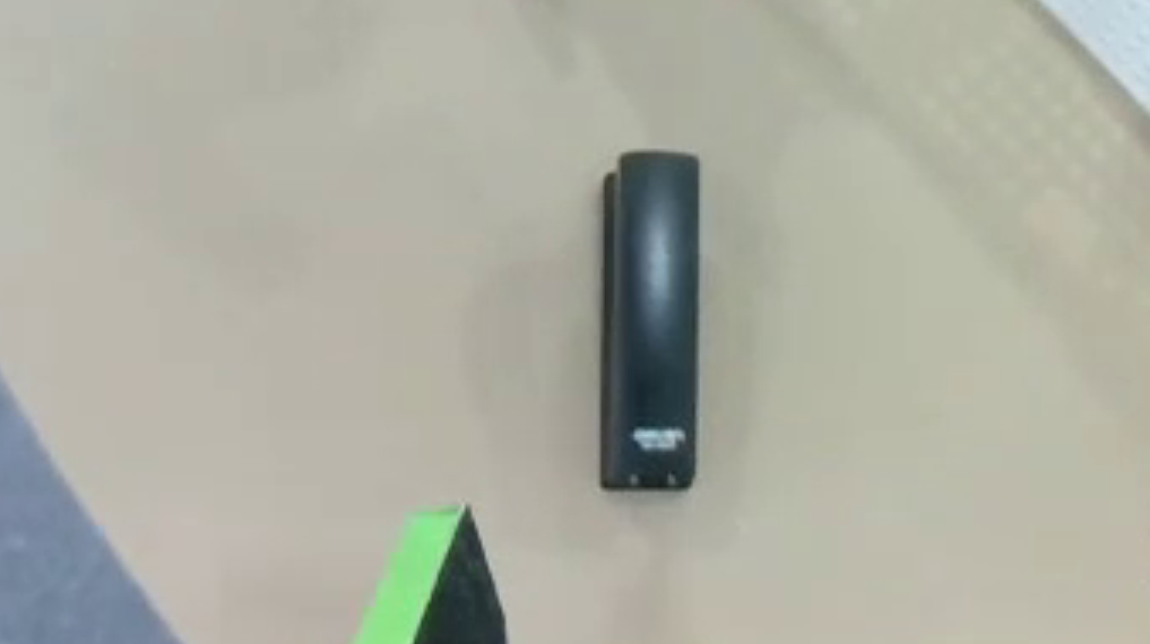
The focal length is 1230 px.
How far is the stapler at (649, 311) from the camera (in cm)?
41.7
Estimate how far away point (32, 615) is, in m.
1.15
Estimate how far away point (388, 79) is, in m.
0.47
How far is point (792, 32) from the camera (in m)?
0.51
